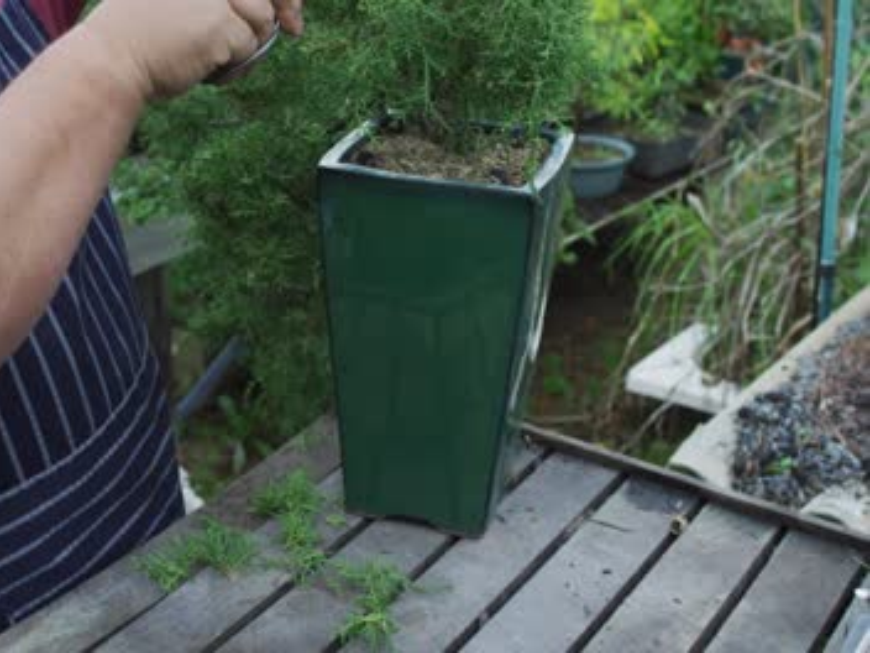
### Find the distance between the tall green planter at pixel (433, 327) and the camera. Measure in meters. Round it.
Its depth is about 1.20 m.

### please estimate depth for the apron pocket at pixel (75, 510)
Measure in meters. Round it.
The apron pocket at pixel (75, 510) sits about 1.29 m away.

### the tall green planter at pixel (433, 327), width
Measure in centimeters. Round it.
About 14 cm across.

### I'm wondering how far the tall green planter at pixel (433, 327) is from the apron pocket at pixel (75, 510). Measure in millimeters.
approx 296 mm

